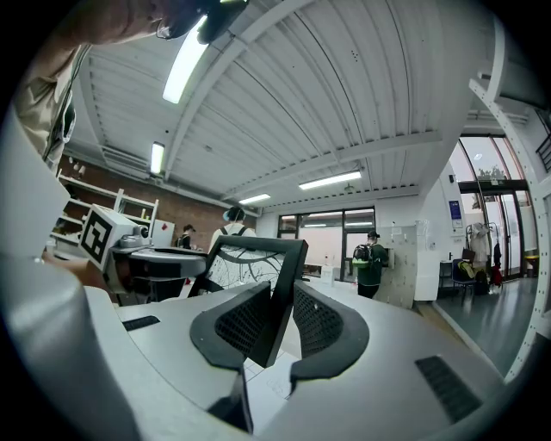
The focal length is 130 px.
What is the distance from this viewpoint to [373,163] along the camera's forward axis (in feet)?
6.842

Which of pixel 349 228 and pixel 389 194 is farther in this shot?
pixel 349 228

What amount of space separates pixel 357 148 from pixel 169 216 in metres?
5.043

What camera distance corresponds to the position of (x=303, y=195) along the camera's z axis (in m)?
4.091

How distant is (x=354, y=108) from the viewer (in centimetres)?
118.7

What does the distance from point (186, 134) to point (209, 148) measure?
1.685 feet

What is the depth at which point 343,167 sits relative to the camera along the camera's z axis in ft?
7.931

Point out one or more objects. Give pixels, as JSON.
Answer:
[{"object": "frame bar", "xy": [277, 288]}]

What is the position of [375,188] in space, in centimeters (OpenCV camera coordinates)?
(252.0, -85.7, 296.6)

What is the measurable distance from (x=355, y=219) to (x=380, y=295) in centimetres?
221.1

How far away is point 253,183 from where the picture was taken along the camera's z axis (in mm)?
3369

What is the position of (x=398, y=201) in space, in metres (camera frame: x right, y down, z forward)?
(3.080, -0.486, 2.726)

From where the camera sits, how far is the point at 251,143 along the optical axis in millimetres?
2066

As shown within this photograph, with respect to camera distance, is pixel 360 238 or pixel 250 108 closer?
pixel 250 108

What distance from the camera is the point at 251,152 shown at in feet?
7.586

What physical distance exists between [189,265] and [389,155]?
2887 mm

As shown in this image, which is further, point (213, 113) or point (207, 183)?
point (207, 183)

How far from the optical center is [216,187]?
13.181ft
